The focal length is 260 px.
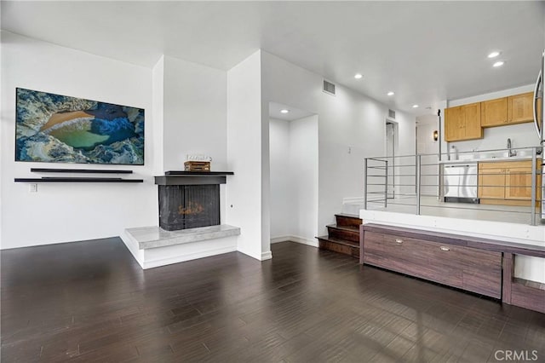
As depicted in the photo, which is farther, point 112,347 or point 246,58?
point 246,58

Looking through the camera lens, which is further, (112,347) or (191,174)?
(191,174)

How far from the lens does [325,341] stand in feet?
6.74

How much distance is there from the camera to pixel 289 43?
3902mm

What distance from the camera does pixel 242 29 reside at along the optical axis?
358 centimetres

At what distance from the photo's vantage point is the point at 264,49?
412 cm

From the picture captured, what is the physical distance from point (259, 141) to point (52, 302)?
10.2 feet

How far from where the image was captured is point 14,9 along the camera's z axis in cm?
325

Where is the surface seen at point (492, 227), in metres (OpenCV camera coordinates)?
(2.48, 0.51, 2.96)

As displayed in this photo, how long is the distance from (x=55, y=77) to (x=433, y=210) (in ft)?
20.8

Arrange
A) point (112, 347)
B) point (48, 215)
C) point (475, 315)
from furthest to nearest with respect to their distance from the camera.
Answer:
1. point (48, 215)
2. point (475, 315)
3. point (112, 347)

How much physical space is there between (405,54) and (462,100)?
3475mm

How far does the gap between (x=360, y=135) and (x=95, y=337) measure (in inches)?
224

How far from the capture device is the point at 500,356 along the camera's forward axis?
1.88 metres

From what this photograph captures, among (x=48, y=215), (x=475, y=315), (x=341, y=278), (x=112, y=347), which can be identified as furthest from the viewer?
(x=48, y=215)

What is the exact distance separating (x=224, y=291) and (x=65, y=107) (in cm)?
387

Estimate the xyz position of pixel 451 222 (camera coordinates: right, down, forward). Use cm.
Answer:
(223, 51, 327)

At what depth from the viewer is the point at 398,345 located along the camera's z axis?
2.00 meters

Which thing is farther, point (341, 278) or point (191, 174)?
point (191, 174)

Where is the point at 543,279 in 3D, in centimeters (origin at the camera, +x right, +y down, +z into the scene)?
(280, 101, 272)

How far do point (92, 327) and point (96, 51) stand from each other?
4165 millimetres

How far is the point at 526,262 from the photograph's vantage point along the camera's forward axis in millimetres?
2807

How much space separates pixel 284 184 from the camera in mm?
5523
